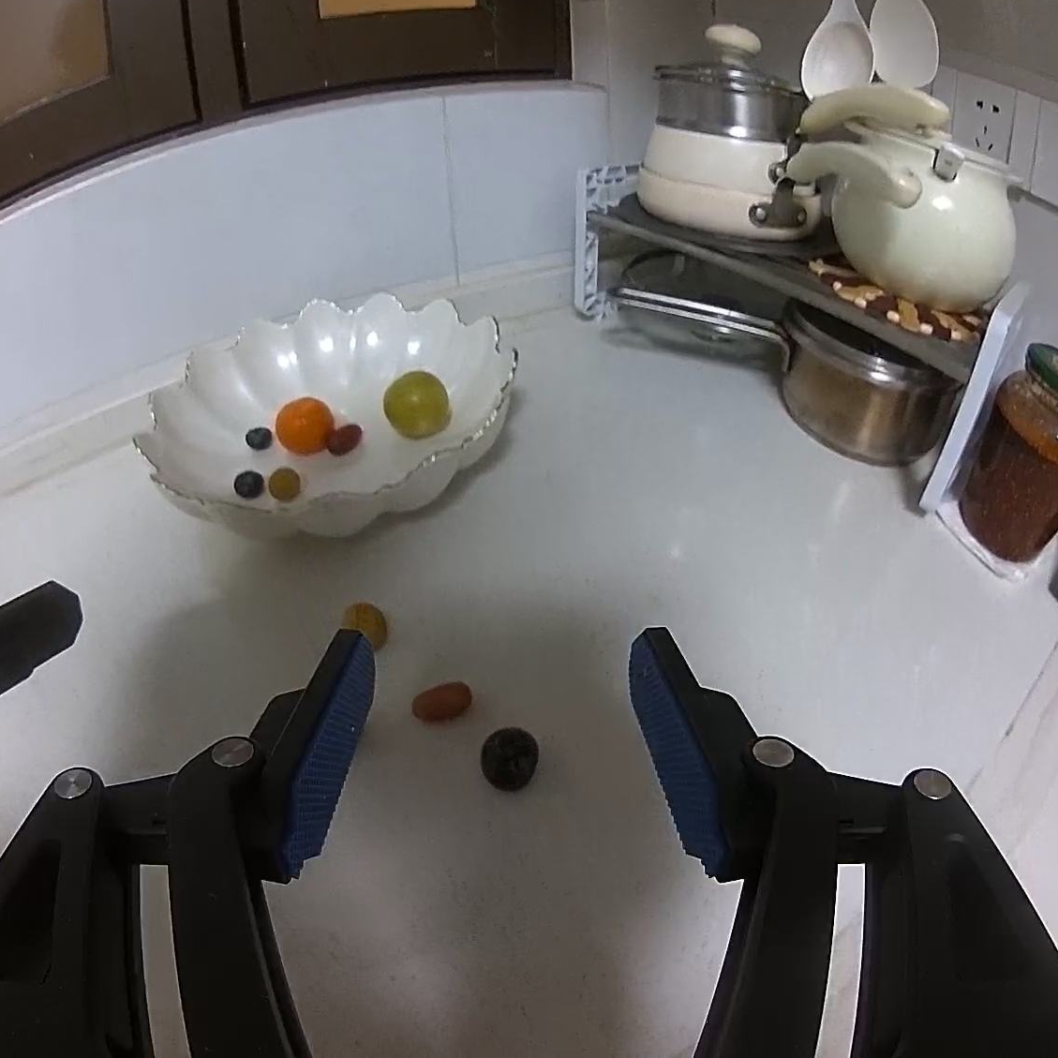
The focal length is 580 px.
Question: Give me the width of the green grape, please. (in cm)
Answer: 4.8

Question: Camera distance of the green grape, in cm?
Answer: 40.9

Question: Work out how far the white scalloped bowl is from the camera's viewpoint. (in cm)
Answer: 49.7

